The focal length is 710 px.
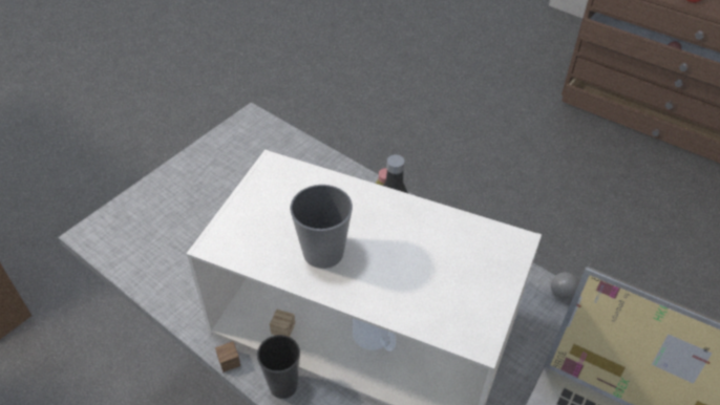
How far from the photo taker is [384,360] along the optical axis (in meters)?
1.22

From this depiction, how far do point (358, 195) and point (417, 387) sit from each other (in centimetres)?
33.6

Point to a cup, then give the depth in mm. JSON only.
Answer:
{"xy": [278, 359], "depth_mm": 1170}

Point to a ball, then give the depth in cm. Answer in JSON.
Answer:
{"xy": [564, 285], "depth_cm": 128.2}

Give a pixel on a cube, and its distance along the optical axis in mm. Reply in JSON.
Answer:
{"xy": [228, 357], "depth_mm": 1184}

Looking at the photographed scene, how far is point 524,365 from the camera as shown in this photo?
122.1 cm

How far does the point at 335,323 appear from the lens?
4.150 ft

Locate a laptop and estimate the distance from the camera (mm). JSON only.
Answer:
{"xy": [650, 399], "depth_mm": 1133}

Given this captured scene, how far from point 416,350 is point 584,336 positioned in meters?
0.28

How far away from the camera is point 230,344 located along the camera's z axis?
3.941 ft

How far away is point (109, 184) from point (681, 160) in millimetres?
2150

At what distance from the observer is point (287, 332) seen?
4.014 ft

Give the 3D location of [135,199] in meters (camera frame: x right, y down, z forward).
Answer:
(-0.477, -0.006, 1.478)

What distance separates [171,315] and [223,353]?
0.15 meters

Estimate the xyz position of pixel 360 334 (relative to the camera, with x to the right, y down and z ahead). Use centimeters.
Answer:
(0.1, 22.6, 120.5)

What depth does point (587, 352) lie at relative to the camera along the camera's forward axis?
115.3cm

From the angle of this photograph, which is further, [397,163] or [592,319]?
[397,163]

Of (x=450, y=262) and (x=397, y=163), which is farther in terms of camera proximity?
(x=397, y=163)

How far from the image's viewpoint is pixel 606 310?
1105 mm

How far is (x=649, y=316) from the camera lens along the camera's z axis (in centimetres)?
107.5
